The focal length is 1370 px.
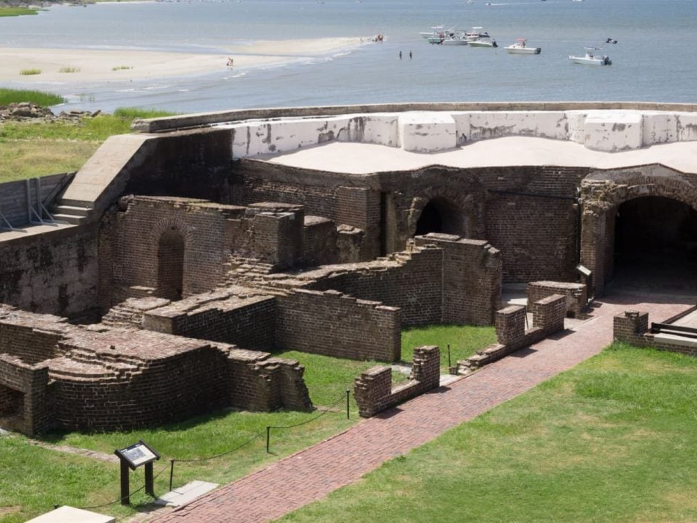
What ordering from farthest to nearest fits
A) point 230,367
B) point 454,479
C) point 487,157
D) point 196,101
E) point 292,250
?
1. point 196,101
2. point 487,157
3. point 292,250
4. point 230,367
5. point 454,479

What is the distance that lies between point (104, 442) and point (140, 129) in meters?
14.3

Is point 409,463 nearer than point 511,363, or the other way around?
point 409,463

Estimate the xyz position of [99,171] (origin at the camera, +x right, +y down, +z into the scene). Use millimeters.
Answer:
(-5645, -2042, 31136)

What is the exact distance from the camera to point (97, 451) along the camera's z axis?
65.2 feet

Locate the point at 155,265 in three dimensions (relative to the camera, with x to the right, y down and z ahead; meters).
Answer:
(-4.27, 0.08, 30.46)

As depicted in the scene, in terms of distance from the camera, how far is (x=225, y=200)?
3388 centimetres

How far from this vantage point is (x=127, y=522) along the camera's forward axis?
674 inches

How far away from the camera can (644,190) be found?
100 feet

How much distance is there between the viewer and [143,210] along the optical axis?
30399 millimetres

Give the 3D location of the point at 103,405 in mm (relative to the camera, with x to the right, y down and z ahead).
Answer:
(-3691, 2166, 20726)

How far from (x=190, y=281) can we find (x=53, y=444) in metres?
9.85

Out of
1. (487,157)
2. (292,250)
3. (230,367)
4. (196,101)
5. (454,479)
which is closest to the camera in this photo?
(454,479)

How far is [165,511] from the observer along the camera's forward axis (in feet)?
57.2

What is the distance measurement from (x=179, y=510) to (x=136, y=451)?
102cm

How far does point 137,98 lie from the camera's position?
71.6 metres

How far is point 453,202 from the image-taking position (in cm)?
3206

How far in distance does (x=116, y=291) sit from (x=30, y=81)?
50.3 metres

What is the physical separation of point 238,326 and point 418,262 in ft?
15.7

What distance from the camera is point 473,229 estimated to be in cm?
3228

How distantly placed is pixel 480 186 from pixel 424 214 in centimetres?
207

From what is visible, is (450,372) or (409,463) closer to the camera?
(409,463)

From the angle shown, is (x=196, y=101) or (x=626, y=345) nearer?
(x=626, y=345)
